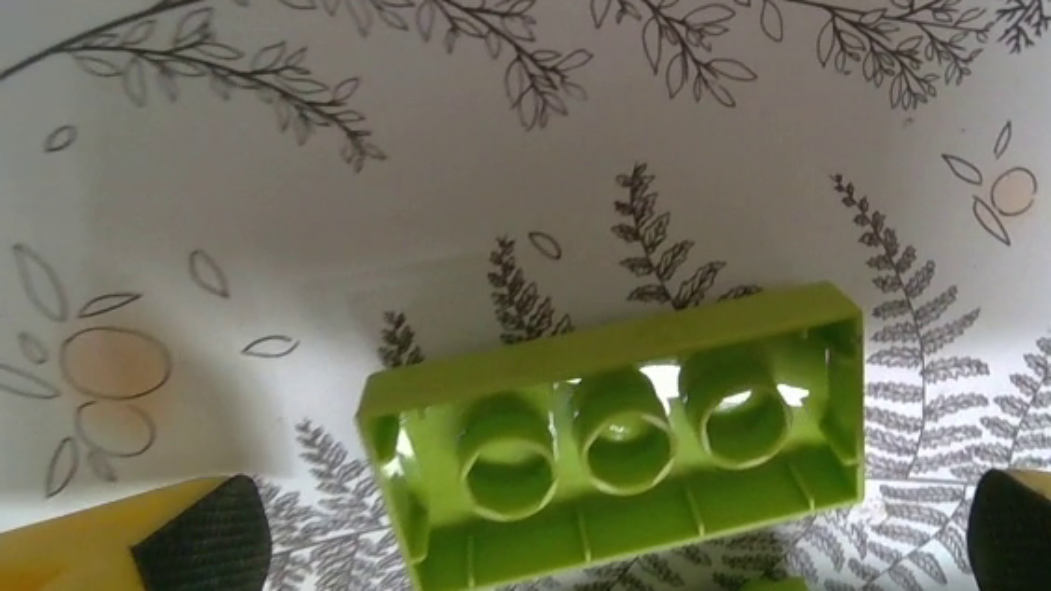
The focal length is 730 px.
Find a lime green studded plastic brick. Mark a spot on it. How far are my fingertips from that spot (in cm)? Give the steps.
Where the fingertips would meet: at (616, 507), depth: about 9.4 cm
Lime green studded plastic brick: at (599, 444), depth: about 10.3 cm
Ahead = object depth - fingertip depth = 10.3 - 9.4 = 0.9 cm
Right of the fingertips: about -0.2 cm
Down from the fingertips: about -0.6 cm
Distance = sqrt(ahead^2 + right^2 + down^2) = sqrt(0.9^2 + (-0.2)^2 + (-0.6)^2) = 1.1 cm
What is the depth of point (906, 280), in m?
0.107
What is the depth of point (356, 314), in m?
0.096
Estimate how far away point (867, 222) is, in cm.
10.3
